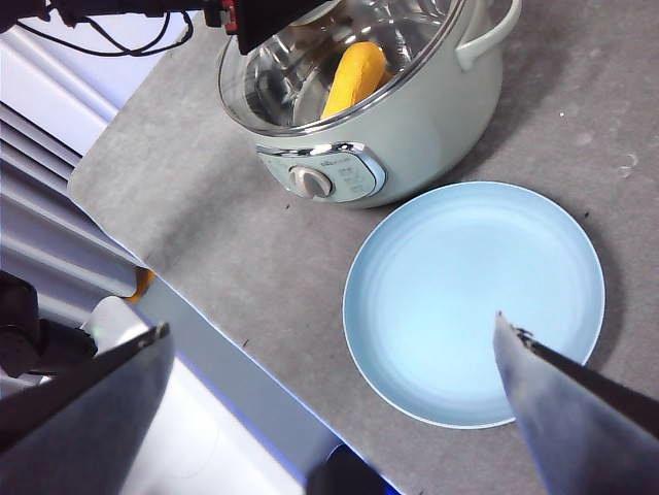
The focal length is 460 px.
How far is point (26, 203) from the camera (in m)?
1.366
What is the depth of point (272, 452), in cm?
41.8
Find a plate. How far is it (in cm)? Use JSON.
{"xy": [467, 252], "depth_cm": 39.3}
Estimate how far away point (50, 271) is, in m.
1.470
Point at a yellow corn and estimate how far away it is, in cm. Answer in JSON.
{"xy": [360, 72], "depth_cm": 44.2}
